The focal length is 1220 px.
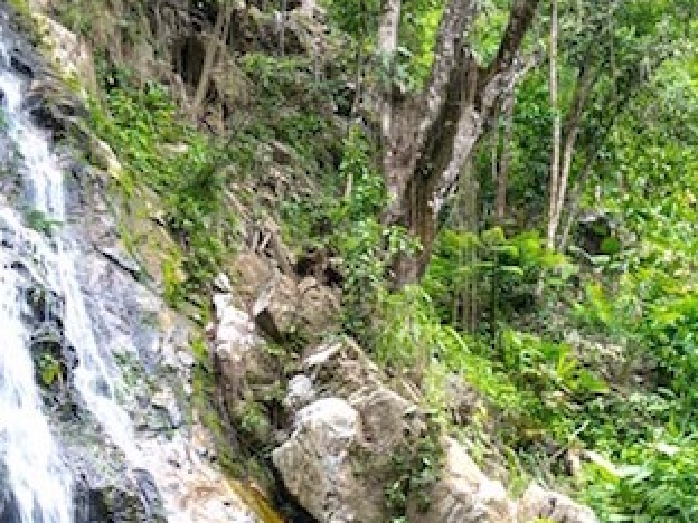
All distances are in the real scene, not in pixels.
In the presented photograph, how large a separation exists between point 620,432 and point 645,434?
363 millimetres

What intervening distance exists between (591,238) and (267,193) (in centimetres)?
1104

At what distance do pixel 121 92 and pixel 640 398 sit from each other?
360 inches

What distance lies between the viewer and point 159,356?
43.7 ft

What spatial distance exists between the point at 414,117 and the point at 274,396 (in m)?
4.29

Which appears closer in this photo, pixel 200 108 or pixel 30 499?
pixel 30 499

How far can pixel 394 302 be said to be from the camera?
14.1m

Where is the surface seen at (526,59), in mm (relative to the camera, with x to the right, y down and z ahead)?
(3260, -3703, 22607)

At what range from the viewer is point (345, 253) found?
1461cm

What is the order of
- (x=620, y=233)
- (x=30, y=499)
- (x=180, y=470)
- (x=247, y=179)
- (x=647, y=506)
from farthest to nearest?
(x=620, y=233), (x=247, y=179), (x=647, y=506), (x=180, y=470), (x=30, y=499)

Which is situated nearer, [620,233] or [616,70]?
[616,70]

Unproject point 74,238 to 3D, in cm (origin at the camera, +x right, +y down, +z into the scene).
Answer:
(-308, -26, 1375)

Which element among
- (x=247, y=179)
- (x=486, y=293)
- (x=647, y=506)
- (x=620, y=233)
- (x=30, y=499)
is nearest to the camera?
(x=30, y=499)

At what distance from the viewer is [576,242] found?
26.5 meters

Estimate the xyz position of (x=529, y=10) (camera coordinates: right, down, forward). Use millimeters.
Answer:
(2141, -2987, 14686)

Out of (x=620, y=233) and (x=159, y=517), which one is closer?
(x=159, y=517)

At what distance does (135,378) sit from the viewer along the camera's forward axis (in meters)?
12.8

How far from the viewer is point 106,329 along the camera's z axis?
13023 millimetres

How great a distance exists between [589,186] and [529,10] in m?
12.3

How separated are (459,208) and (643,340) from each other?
14.9 feet

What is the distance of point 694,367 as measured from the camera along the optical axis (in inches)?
778

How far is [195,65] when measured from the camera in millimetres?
20699

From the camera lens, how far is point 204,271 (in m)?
15.1
